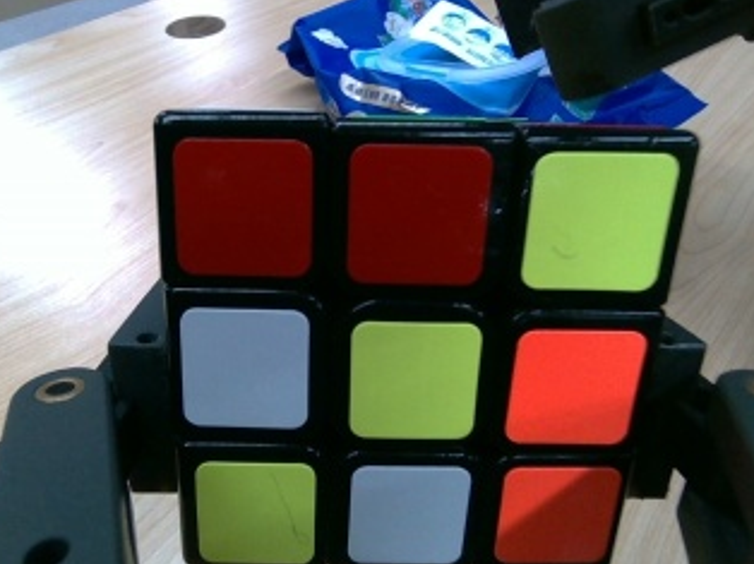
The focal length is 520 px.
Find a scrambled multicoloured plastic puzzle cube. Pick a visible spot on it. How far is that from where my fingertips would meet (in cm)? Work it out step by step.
Where the fingertips would meet: pixel (370, 289), depth: about 11.2 cm
Scrambled multicoloured plastic puzzle cube: pixel (419, 265), depth: about 6.5 cm
Forward = object depth - fingertip depth = 6.5 - 11.2 = -4.7 cm
Right of the fingertips: about 0.2 cm
Down from the fingertips: about -0.4 cm
Distance = sqrt(forward^2 + right^2 + down^2) = sqrt((-4.7)^2 + 0.2^2 + (-0.4)^2) = 4.7 cm
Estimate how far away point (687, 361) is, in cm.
7.3
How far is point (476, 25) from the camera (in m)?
0.286
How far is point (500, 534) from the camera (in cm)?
7.5
